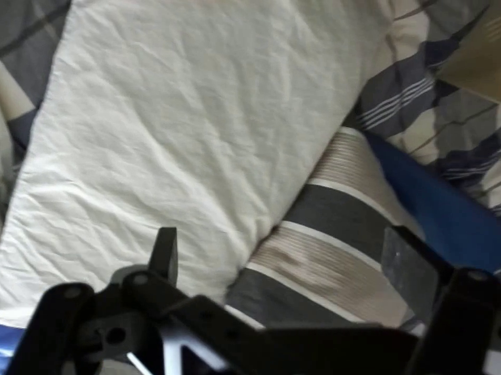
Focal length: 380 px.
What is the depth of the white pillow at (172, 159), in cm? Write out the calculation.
True span ≈ 37.7 cm
Opposite edges: (37, 117), (294, 197)
Span in the image = √((294 - 37)² + (197 - 117)²) = 269 px
Distance from the camera = focal length · true span / span in the image = 380 · 37.7 / 269 = 53.3 cm
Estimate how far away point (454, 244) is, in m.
1.046
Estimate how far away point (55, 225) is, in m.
0.525
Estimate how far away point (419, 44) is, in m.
0.672
